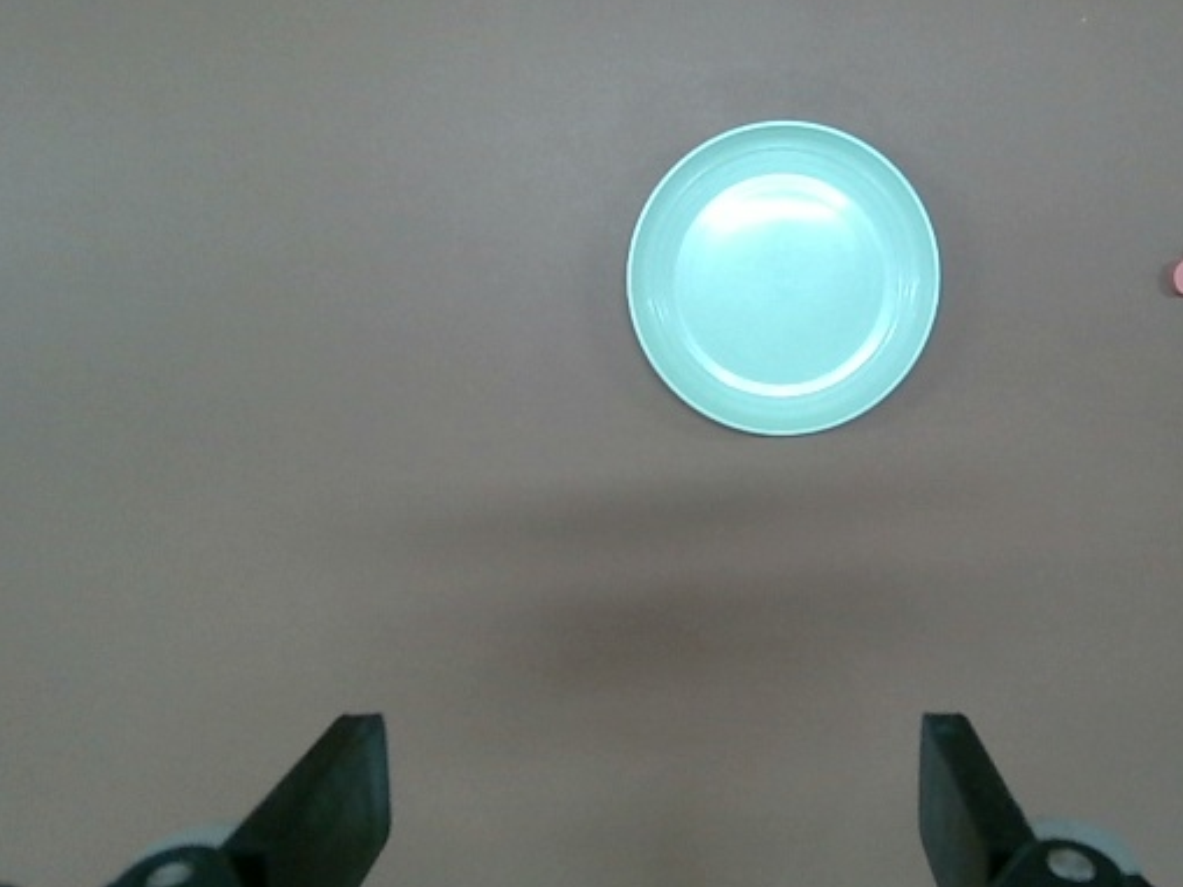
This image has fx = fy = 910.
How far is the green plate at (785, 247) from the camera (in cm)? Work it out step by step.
Physical span ≈ 19.6 cm
Opposite edges: (672, 388), (893, 167)
Apparent span = √((893 - 672)² + (388 - 167)²) = 313 px
Distance from the camera = focal length × physical span / apparent span = 910 × 19.6 / 313 = 57.0 cm
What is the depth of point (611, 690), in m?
0.62
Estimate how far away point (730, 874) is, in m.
0.64
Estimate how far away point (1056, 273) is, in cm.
59.9
